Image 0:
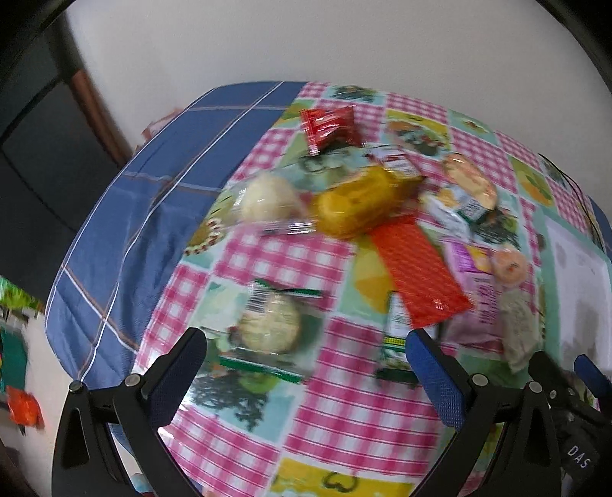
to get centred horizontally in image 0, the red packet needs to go left.
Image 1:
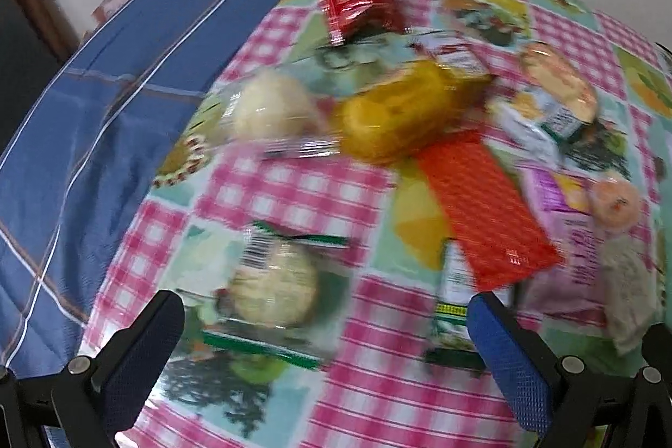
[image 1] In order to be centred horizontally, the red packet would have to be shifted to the left.
